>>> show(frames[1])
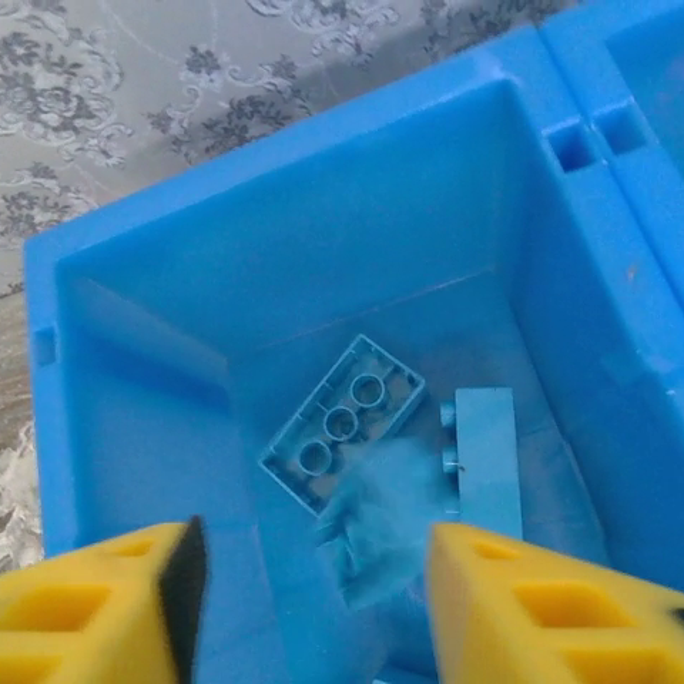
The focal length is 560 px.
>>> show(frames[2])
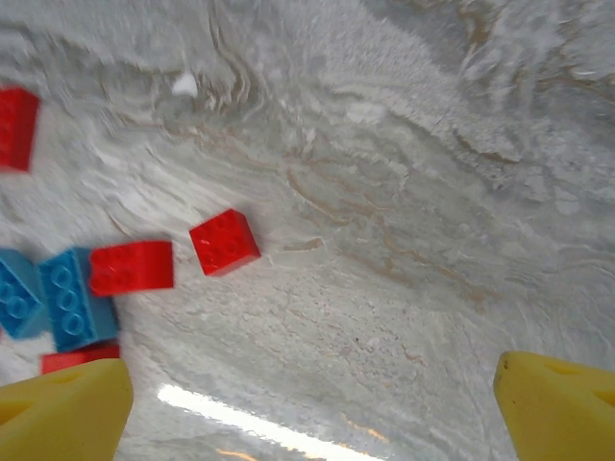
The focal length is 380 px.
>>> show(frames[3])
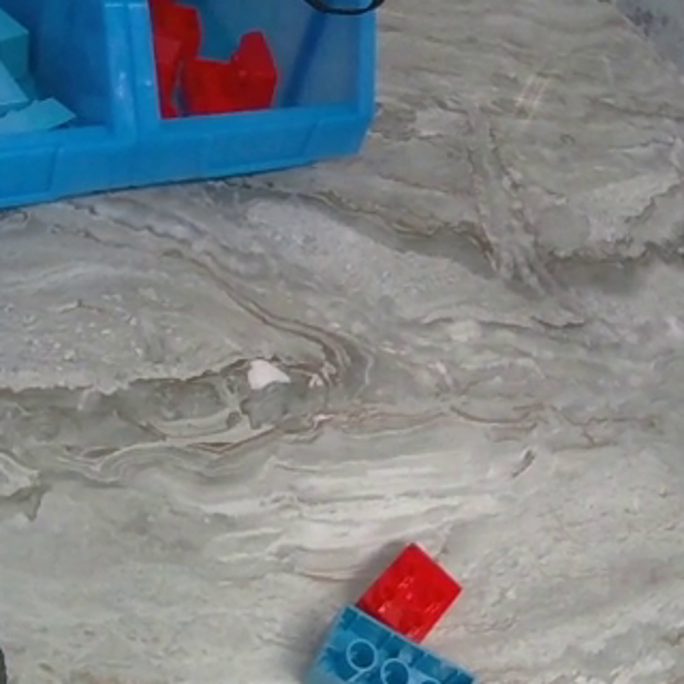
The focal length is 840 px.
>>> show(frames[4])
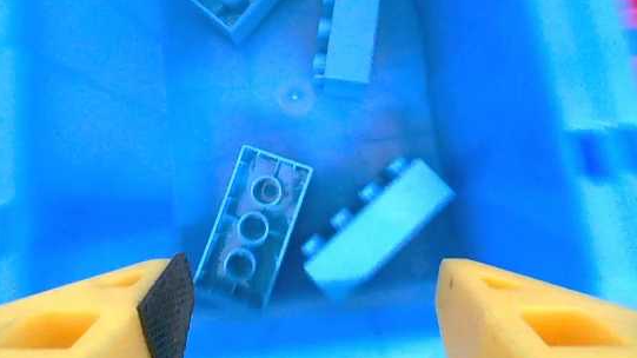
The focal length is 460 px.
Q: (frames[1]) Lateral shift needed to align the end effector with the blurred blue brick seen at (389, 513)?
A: right 27 millimetres
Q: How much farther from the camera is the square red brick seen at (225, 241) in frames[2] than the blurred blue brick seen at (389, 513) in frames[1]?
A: 34 millimetres
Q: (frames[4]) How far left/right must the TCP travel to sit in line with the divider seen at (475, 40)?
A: right 55 millimetres
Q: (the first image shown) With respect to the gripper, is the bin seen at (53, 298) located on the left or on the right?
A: left
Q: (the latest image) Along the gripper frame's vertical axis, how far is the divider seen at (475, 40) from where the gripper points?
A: up 27 millimetres
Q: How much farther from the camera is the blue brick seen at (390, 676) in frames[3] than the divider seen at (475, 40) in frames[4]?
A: 192 millimetres
